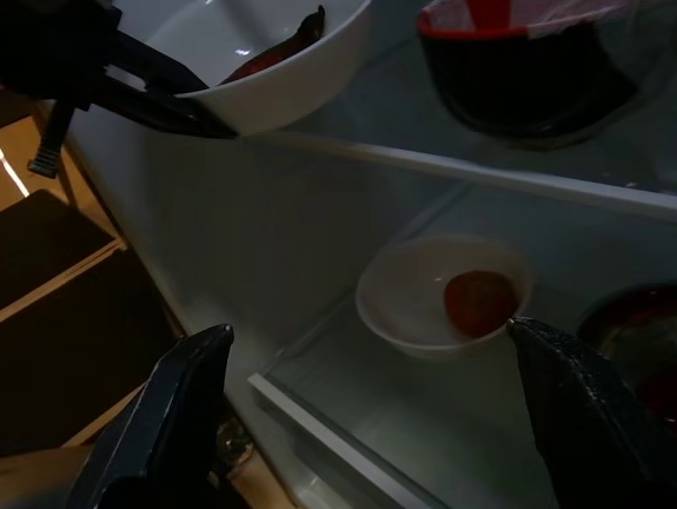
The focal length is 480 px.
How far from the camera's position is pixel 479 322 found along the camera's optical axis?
0.456m

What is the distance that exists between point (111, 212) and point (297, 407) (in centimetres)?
25.7

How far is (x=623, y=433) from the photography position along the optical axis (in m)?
0.068

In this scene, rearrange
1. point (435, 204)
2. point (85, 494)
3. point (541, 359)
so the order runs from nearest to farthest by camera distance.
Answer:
point (85, 494) < point (541, 359) < point (435, 204)

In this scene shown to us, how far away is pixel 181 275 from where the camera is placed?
462 mm

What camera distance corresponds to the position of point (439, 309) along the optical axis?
1.718 ft

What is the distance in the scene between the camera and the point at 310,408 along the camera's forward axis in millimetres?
493

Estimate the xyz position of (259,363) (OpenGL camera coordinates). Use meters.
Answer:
(-0.094, -0.130, -0.564)

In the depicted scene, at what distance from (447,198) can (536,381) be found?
604 mm

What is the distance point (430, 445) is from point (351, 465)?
0.073 m

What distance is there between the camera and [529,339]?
9.6cm

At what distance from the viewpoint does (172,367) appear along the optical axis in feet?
0.267

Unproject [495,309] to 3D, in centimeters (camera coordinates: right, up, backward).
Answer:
(14.8, -5.2, -45.1)

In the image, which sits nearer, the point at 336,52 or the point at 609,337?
the point at 336,52

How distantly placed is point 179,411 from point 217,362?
0.020 m

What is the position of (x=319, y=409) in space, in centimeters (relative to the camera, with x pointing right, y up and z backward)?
(-2.0, -16.1, -49.4)

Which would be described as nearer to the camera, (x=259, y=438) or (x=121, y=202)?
(x=121, y=202)

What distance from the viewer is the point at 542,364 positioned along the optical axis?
0.091 metres

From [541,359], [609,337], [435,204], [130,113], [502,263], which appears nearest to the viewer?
[541,359]

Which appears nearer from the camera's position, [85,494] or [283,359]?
[85,494]

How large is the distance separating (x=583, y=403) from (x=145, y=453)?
0.067m

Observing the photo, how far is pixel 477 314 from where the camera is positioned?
45.9 centimetres

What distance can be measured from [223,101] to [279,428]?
0.419 meters
